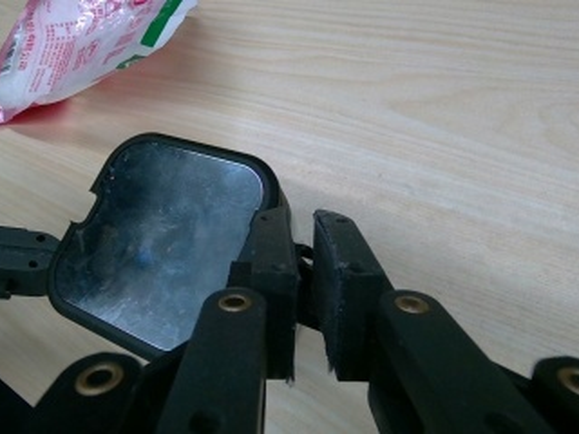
How far does the lid at (156, 245) lie from the point of view of this shot? A rough figure will do. Write numbers in words. thirteen centimetres
How much is the distance from the lid at (156, 245) to the surface at (228, 219)? A rough figure will do. Write numbers in words. three centimetres
Is the camera closer to the surface at (391, 377) than to the surface at (216, 152)? True or false? true
At what distance from the camera does the surface at (397, 207) appear? A rough figure will do. Write numbers in words. twenty-one centimetres
Measure the straight-line distance from the surface at (172, 113) to the surface at (391, 377). A rough figure will do. Write numbers in words. twenty-five centimetres
How far away does the surface at (172, 113) sit from the point where this was shot? A rough figure will do. Write numbers in words. twenty-seven centimetres
